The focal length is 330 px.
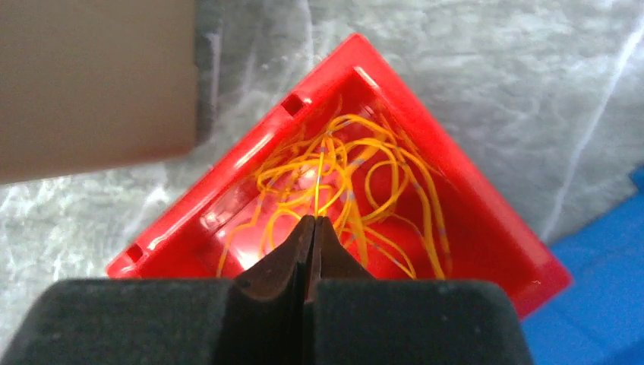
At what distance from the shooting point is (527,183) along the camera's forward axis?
189 mm

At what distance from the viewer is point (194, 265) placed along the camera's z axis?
20.2 centimetres

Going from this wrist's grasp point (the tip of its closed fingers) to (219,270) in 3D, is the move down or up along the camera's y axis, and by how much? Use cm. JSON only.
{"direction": "down", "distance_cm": 3.8}

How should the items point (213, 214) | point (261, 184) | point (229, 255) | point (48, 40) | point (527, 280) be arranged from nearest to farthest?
1. point (48, 40)
2. point (527, 280)
3. point (213, 214)
4. point (261, 184)
5. point (229, 255)

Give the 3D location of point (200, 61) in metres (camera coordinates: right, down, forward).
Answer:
(-0.079, -0.074, 0.204)

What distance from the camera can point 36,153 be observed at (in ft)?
0.327

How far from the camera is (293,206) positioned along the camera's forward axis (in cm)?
19.8

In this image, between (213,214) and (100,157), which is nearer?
(100,157)

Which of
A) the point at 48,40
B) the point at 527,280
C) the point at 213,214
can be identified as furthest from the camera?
the point at 213,214

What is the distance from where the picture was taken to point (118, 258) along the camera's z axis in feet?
0.442

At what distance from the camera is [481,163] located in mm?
191

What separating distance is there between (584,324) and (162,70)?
0.216 metres

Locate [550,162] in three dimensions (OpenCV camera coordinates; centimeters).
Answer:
(12.8, -1.1, 18.7)

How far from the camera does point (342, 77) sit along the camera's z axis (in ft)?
0.385

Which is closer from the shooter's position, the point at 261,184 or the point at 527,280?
the point at 527,280

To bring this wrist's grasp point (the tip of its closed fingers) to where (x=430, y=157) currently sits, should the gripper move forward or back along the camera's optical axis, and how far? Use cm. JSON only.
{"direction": "back", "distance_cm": 3.1}

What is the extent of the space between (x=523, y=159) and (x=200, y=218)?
17.6 centimetres

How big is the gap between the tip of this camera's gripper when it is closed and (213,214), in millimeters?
48

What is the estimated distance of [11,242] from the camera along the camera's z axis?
0.232 meters

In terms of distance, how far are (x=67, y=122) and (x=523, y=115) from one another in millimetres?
214

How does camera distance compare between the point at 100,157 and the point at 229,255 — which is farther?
the point at 229,255

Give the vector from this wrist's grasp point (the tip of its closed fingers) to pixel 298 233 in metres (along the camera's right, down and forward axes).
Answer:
(-0.004, 0.000, -0.033)

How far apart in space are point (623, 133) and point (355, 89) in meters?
0.161

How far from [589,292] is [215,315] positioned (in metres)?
0.174

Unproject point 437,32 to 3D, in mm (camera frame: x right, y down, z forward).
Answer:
(63, -85, 187)

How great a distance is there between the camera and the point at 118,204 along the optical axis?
0.720ft

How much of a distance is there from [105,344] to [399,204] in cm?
17.6
